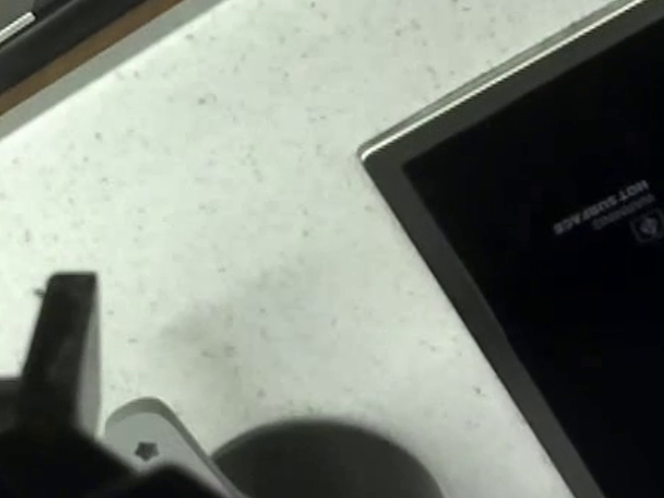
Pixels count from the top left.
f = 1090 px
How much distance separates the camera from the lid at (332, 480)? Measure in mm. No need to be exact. approximately 394 millimeters
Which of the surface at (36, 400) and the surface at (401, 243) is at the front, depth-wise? the surface at (36, 400)
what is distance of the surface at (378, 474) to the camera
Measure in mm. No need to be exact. approximately 404 millimeters
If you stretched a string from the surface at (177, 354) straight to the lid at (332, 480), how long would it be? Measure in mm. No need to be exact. approximately 72 millimeters
